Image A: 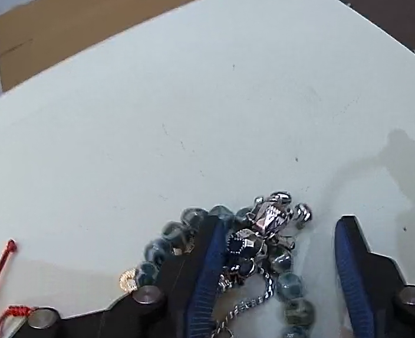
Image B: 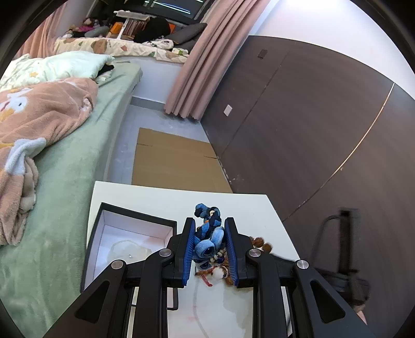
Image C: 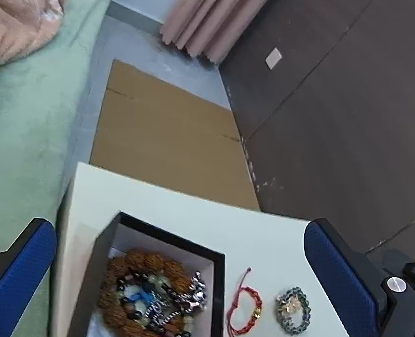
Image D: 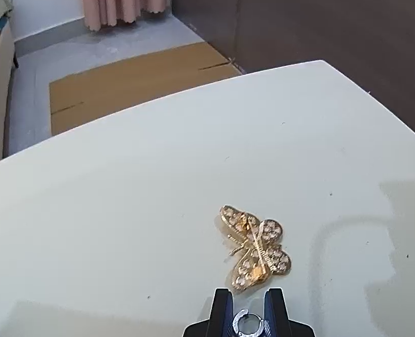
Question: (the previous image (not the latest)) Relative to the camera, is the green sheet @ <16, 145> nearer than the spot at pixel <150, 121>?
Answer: Yes

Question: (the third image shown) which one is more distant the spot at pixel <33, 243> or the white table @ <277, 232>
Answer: The white table @ <277, 232>

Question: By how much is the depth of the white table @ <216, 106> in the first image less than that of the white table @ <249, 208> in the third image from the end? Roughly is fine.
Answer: 217mm

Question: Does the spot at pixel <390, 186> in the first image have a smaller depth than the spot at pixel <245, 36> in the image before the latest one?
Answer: Yes

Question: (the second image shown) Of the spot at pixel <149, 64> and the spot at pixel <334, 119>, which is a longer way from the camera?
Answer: The spot at pixel <149, 64>

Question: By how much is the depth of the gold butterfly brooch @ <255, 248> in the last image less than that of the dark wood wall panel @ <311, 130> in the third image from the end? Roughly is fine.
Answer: 523mm

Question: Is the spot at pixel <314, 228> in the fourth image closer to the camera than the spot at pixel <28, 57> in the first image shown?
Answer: Yes

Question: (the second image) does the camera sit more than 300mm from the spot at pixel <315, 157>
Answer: Yes

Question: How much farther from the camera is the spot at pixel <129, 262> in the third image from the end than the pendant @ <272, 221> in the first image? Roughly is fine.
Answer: 50mm

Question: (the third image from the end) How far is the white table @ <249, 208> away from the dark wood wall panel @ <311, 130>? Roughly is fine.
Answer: ~595mm

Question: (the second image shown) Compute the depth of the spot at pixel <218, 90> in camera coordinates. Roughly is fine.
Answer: ~1501mm

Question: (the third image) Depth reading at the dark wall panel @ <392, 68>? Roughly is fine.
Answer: ~813mm

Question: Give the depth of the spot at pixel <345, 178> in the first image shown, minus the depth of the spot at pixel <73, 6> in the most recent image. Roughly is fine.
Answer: -1186mm

